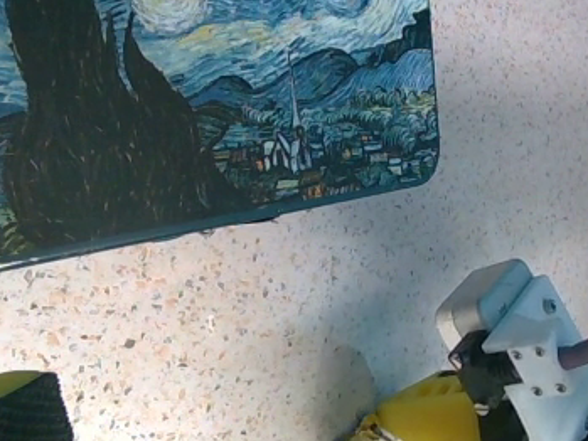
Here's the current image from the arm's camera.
**How far does the camera sit from the point at (42,106), in millimeters? Leave out the unit.**
142

**In this picture, how far from the camera is the point at (475,202), in millimeters? Leave out the unit.**
398

**Looking at this photo, is the point at (447,325) farther from the camera than the point at (550,345)? Return a boolean.**
True

**Distance of the point at (241,357) from the lens, in millimeters? Leave out the unit.**
275

**How far is the point at (103,270) from where the picture was taken, in millimeters? Leave out the unit.**
234

**What distance separates the point at (457,241) from the camera, in millimeters? Leave out the unit.**
383

